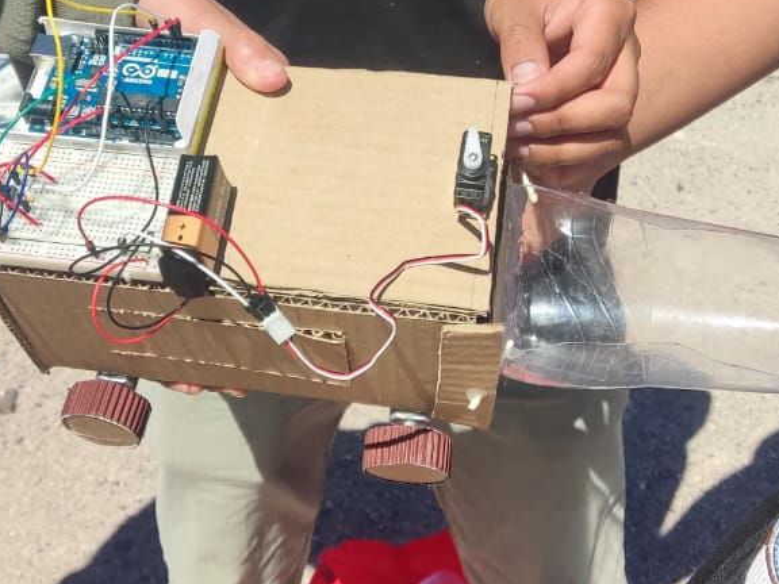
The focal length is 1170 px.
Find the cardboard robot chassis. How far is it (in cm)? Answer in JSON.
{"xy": [319, 271], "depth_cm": 45.9}
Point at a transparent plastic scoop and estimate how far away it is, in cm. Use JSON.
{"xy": [680, 303], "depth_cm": 60.0}
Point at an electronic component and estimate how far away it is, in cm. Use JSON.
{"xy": [71, 202], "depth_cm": 47.4}
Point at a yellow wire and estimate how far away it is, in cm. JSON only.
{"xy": [57, 68], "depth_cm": 51.5}
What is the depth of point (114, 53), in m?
0.51
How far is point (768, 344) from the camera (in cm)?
58.0
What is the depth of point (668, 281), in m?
0.61
